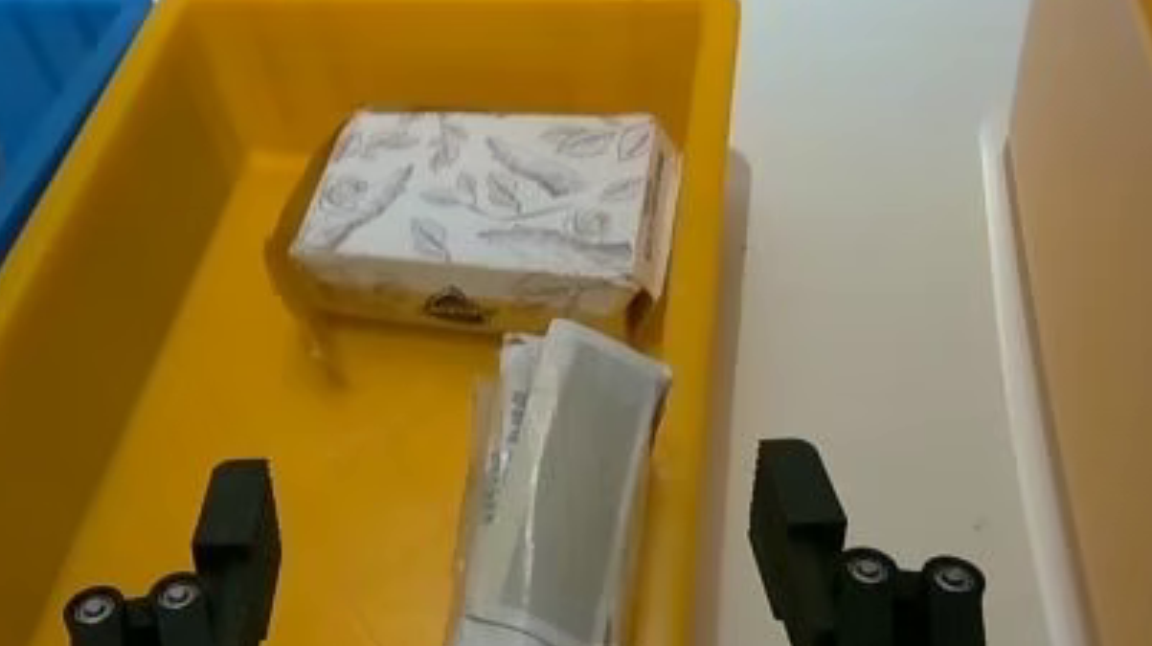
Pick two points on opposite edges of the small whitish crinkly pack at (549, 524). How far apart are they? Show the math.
Real span: about 2.6 cm
Opposite edges: (470, 513), (632, 536)
Span in the image = sqrt((632 - 470)^2 + (536 - 513)^2) = 164 px
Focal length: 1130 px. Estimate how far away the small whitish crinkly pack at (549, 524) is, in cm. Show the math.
Distance = focal length * real span / span in the image = 1130 * 2.6 / 164 = 17.9 cm
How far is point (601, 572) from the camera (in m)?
0.17
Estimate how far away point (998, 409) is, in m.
0.30
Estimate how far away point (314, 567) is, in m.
0.29
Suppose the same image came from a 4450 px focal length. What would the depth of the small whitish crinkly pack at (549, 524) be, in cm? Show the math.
Distance = focal length * real span / span in the image = 4450 * 2.6 / 164 = 70.5 cm
